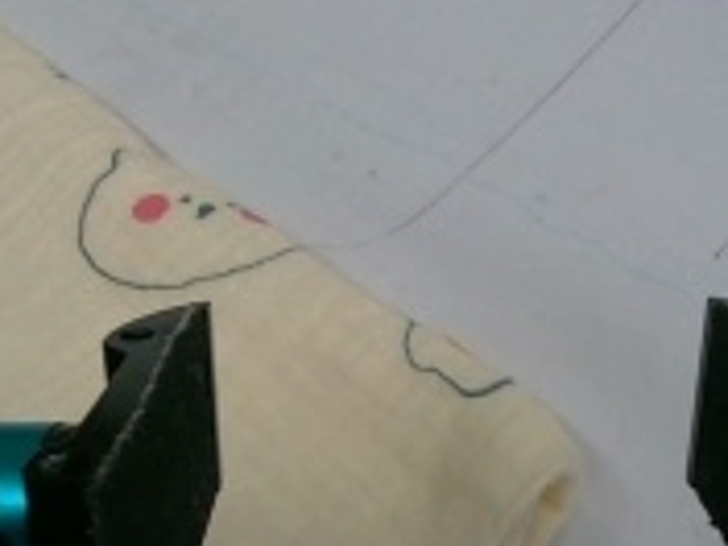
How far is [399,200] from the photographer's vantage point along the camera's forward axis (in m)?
0.201

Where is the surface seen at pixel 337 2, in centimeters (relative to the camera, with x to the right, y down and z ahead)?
(-0.7, -7.3, 24.8)

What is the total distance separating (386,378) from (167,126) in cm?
11.3

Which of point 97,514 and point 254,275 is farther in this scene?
point 254,275

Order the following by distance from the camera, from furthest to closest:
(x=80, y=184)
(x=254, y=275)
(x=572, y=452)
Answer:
(x=80, y=184)
(x=254, y=275)
(x=572, y=452)

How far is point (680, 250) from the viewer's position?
0.176 metres

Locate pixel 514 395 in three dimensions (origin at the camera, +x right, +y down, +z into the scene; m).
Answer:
(0.024, 0.020, 0.143)

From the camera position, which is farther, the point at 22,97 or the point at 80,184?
the point at 22,97

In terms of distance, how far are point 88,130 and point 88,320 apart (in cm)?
5.3

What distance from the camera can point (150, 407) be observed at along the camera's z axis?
0.270 ft

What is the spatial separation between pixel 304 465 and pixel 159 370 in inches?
2.50

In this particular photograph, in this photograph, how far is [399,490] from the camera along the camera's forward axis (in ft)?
0.460

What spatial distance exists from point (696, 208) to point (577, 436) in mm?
55

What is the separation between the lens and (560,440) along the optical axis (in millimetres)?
137

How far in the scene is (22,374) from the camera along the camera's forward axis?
16.7cm

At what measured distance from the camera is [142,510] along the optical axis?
0.256ft

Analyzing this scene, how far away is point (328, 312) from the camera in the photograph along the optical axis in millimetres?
162

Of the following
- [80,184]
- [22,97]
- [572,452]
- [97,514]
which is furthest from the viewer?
[22,97]

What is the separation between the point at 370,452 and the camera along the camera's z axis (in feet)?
0.478

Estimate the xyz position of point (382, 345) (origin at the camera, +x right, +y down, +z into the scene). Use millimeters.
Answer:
(3, 13, 156)

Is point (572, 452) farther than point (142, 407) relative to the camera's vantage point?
Yes

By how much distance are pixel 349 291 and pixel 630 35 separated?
0.100 metres
